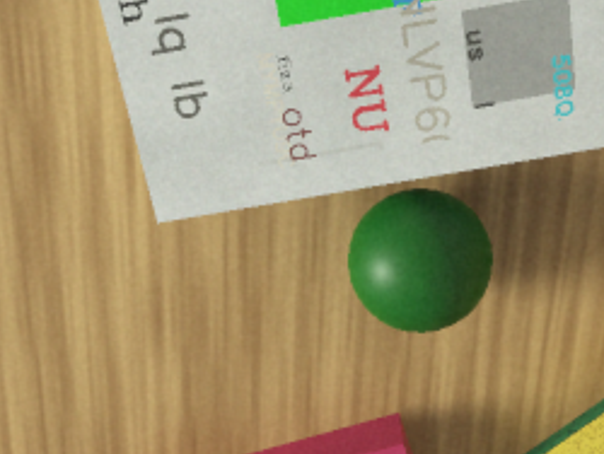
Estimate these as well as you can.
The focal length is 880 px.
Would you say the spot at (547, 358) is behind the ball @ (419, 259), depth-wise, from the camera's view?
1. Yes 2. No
1.
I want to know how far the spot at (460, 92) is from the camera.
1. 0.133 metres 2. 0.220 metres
2.
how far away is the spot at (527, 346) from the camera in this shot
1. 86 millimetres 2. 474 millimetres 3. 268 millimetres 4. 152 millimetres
3.
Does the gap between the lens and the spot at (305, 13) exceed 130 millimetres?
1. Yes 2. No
1.
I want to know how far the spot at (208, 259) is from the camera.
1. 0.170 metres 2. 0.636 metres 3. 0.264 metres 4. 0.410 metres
3.
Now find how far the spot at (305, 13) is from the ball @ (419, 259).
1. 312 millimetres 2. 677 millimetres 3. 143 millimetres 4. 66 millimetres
4.
